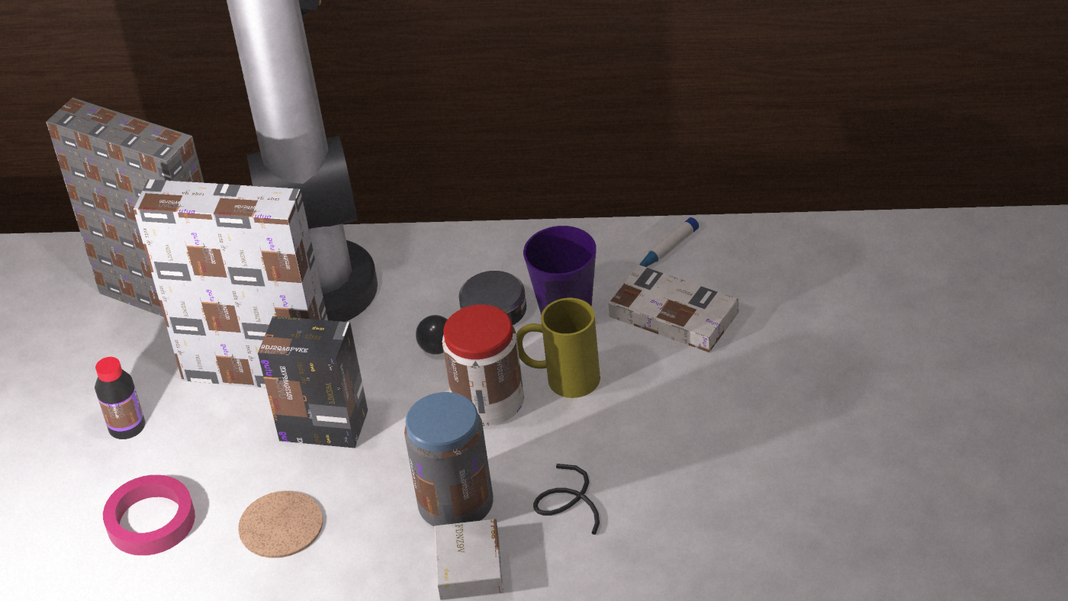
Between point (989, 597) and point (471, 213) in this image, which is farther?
point (471, 213)

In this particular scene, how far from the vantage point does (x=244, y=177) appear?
320.7cm

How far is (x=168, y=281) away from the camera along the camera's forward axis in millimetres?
2598

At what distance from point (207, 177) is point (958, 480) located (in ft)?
4.194

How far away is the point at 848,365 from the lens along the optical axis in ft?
8.674

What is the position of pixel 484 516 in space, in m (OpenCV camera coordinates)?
(-0.058, 0.253, 2.508)

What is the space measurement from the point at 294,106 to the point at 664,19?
0.625 metres

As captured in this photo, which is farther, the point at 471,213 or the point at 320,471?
the point at 471,213

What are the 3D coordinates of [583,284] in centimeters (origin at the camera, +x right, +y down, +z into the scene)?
(6.2, -2.0, 267.5)

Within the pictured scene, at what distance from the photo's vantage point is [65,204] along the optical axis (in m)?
3.264

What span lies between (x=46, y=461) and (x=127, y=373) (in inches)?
5.96

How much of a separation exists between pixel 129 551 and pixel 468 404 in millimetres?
444

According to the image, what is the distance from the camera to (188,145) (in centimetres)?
260.5

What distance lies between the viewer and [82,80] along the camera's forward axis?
3094 mm

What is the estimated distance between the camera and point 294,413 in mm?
2590

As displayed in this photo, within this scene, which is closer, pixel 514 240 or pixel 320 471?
pixel 320 471

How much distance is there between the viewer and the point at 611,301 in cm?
272.4
